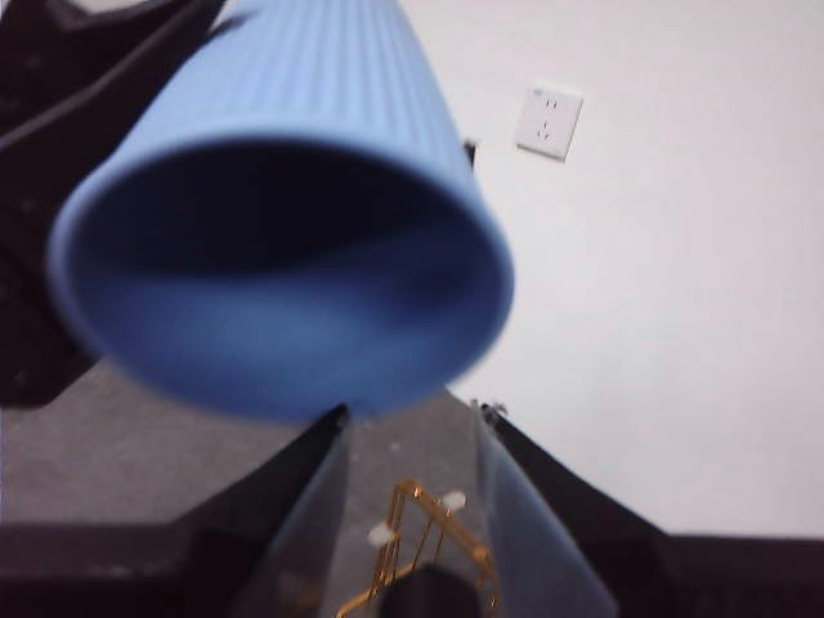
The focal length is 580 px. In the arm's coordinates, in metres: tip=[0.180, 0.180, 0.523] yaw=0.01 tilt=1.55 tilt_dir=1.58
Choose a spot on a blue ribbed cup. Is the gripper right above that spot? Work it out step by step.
Blue ribbed cup: at (330, 283)
Where the gripper would land: (421, 419)
Gap right in the picture ≈ -0.030 m
Gap up in the picture ≈ 0.035 m
Picture right, in the arm's axes = (cos(yaw), sin(yaw)) = (cos(0.01), sin(0.01)) = (1.000, 0.010)
Picture up, in the arm's axes = (-sin(yaw), cos(yaw)) = (-0.010, 1.000)
Move = gap right * picture right + gap up * picture up = -0.030 * (1.000, 0.010) + 0.035 * (-0.010, 1.000) = (-0.030, 0.035) m
Goal = tip + move = (0.180, 0.180) + (-0.030, 0.035) = (0.150, 0.215) m
Length of the move = sqrt((-0.030)^2 + 0.035^2) = 0.046 m
Lined up (within 0.02 m)? 0.046 >= 0.02, so no
